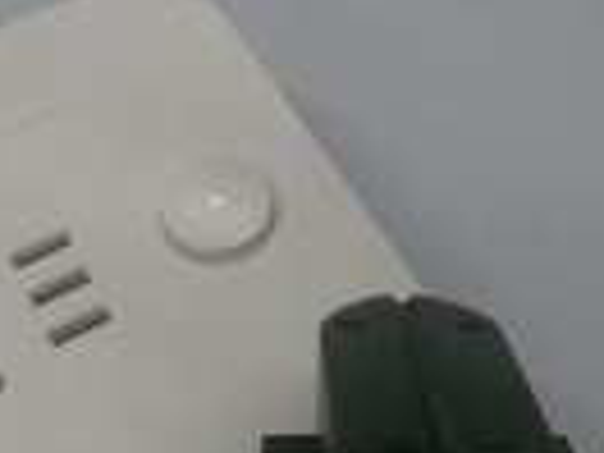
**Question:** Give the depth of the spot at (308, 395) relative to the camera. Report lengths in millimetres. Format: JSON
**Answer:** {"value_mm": 100}

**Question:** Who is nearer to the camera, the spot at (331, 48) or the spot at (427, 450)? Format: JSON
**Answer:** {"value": "spot at (427, 450)"}

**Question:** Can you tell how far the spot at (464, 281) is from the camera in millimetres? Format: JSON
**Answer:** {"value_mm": 156}

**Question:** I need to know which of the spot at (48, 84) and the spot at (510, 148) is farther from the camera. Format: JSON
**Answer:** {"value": "spot at (510, 148)"}

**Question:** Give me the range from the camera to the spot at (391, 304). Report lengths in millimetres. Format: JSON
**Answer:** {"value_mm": 101}

